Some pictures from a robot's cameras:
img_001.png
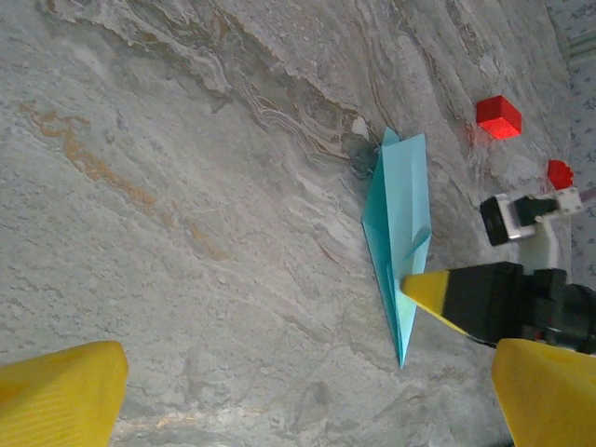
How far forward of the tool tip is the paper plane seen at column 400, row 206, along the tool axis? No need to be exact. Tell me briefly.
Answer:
Still 22 centimeters.
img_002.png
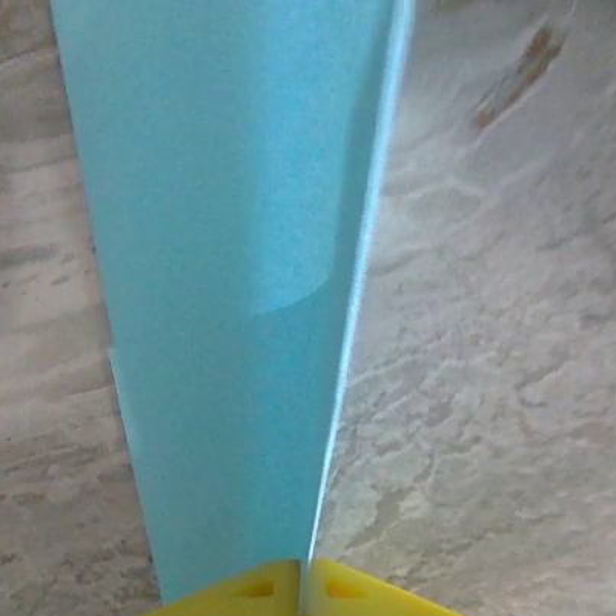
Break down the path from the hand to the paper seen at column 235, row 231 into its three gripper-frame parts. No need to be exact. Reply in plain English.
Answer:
About 1 centimeter to the left, 5 centimeters up and 4 centimeters forward.
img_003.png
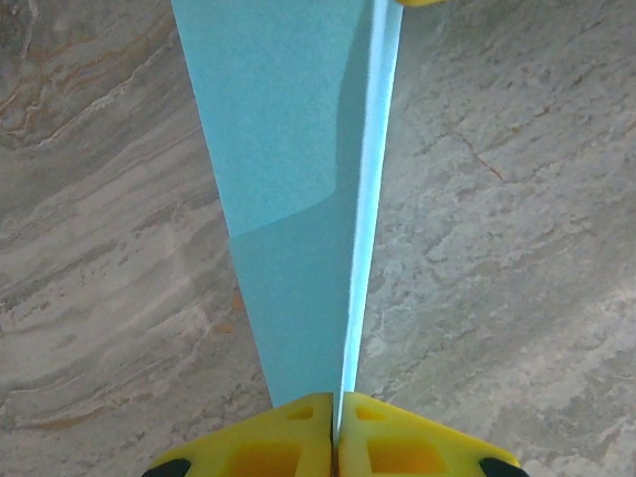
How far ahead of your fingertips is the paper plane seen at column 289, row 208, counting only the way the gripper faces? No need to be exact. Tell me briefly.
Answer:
4 centimeters from the fingertips.
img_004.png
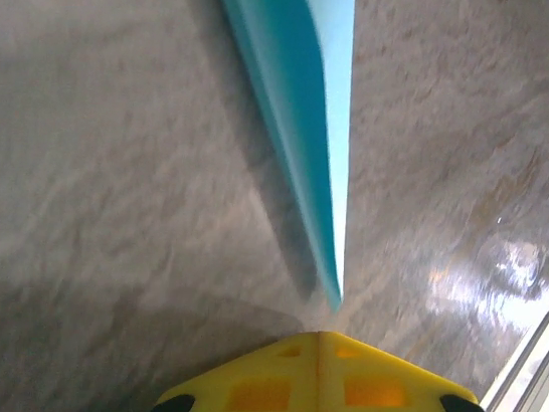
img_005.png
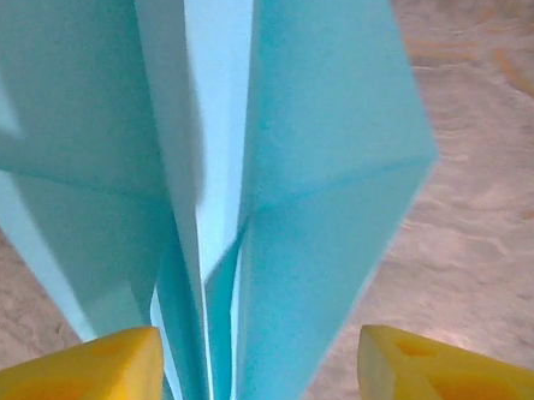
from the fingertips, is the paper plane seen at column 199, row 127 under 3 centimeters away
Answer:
no
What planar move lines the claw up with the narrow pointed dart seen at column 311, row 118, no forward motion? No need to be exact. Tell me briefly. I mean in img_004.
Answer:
Just 0 centimeters to the left and 6 centimeters up.
